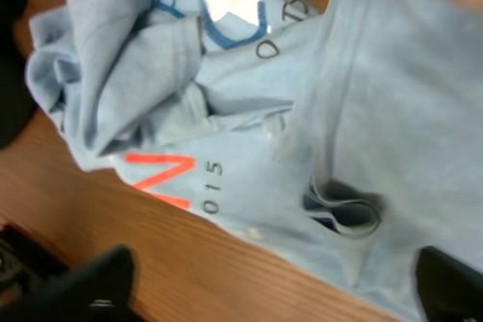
Compute the distance along the gripper's forward axis from the finger tips to the black garment at (2, 106).
Options: 26 cm | 54 cm | 115 cm | 244 cm
Answer: 26 cm
distance left right from fingers to the black garment at (2, 106)?
Options: right: 30 cm | left: 30 cm
Answer: left: 30 cm
